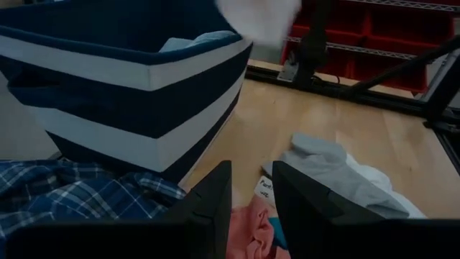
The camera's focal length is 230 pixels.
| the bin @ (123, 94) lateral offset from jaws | 11.9 cm left |
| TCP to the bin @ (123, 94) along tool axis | 13.4 cm |
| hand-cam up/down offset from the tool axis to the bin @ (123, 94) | 1.1 cm up |
